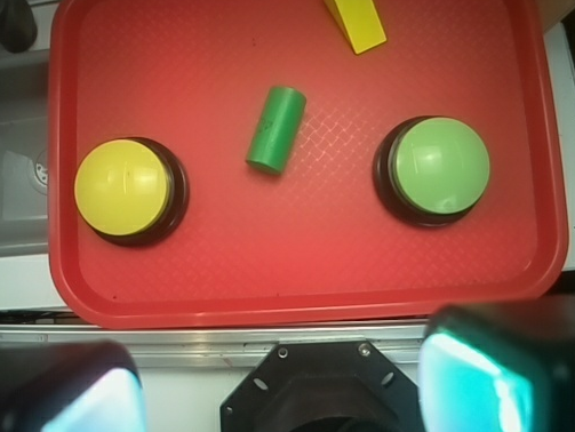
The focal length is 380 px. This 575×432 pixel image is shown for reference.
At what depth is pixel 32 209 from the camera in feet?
0.986

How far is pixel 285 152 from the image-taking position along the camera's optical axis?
28.5 cm

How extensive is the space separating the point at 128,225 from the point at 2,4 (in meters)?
0.218

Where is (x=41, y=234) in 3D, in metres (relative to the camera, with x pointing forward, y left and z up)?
(0.298, 0.200, -0.015)

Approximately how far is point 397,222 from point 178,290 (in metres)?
0.179

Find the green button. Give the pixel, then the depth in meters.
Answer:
(439, 164), 0.268 meters

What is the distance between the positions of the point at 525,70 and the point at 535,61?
1.1 cm

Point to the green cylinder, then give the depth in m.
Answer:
(274, 128), 0.280 m

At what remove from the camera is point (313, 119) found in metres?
0.307

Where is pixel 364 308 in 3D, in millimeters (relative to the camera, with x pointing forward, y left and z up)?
(282, -58, -69)

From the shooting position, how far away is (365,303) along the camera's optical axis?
0.929 ft

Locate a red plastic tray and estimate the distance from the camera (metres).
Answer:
[89,284], 0.290 metres

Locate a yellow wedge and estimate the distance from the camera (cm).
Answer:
[353, 7], 30.3 cm

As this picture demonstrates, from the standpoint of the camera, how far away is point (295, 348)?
0.883 feet

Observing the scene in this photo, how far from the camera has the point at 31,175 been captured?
30.4 cm

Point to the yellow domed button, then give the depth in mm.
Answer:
[122,185], 265 mm

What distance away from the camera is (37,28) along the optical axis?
31.7 centimetres

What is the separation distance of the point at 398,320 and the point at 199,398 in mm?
165

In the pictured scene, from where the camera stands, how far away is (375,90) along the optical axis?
0.310 metres
